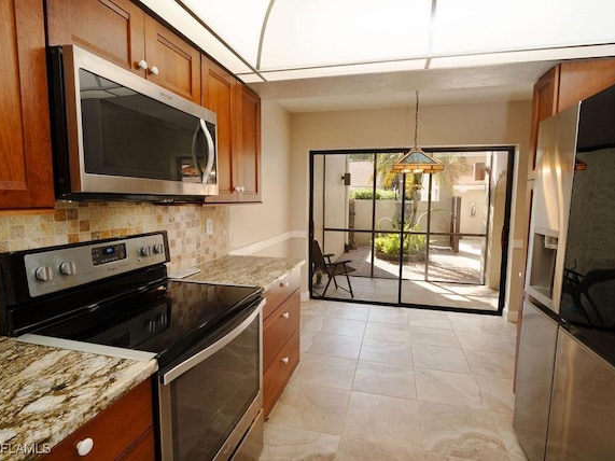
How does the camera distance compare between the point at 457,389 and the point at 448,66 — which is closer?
the point at 448,66

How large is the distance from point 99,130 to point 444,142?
340 centimetres

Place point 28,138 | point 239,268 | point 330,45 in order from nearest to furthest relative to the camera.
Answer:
1. point 28,138
2. point 330,45
3. point 239,268

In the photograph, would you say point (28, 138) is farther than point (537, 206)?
No

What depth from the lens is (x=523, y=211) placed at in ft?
11.1

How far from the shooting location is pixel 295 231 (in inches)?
161

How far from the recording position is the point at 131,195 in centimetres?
118

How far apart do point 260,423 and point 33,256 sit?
1.29m

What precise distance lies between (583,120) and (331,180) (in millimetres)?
3326

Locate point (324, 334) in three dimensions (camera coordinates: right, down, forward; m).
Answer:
(0.18, 1.06, 3.13)

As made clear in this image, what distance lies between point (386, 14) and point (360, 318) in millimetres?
2936

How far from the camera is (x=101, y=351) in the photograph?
0.95 metres

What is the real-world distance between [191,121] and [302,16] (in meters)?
0.78

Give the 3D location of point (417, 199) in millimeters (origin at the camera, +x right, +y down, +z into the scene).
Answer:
(1460, -403, 4016)

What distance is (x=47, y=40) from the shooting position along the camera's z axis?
947 millimetres

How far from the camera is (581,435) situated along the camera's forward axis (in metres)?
1.16

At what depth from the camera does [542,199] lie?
149 centimetres

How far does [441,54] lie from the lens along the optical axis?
1.57 meters

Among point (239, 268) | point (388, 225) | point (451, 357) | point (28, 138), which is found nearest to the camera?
point (28, 138)

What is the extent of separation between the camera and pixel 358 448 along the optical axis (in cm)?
171

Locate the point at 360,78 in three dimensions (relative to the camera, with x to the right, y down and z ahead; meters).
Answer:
(0.34, -0.96, 1.93)

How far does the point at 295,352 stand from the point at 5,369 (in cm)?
173

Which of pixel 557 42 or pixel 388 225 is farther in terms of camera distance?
pixel 388 225
